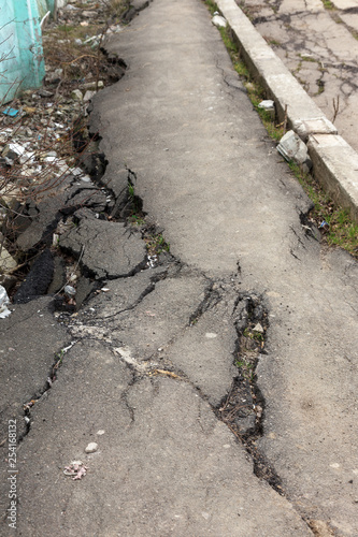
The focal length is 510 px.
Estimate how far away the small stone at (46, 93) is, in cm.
585.9
